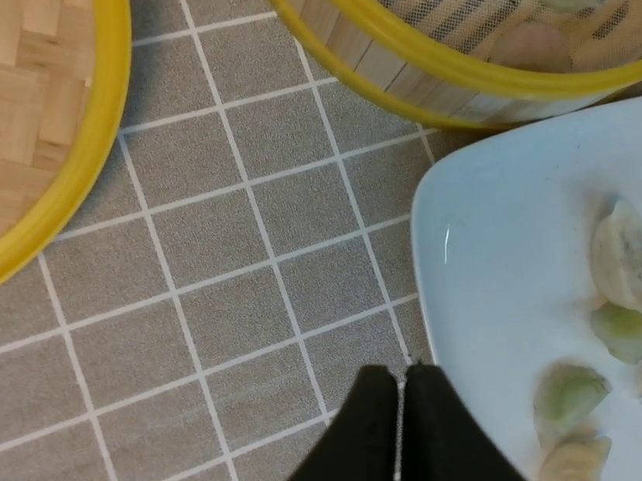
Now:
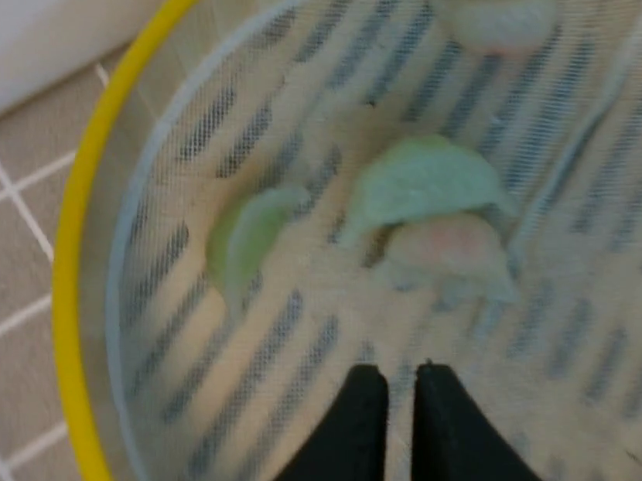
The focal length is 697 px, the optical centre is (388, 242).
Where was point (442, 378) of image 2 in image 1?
on the gripper
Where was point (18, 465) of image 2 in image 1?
out of view
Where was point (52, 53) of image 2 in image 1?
out of view
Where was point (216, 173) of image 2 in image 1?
out of view
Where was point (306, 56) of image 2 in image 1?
out of view
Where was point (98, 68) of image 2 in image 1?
out of view
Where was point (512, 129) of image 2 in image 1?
out of view
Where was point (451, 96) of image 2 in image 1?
out of view
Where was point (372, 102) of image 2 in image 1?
out of view
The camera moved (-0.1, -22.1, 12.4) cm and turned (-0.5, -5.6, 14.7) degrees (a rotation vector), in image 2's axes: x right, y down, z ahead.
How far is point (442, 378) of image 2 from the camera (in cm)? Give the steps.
Same point in image 1: it moves with the camera, so can't triangulate
Estimated depth ≈ 10.8 cm
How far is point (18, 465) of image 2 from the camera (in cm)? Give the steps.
Same point in image 1: out of view, so can't triangulate
Estimated depth ≈ 23.2 cm
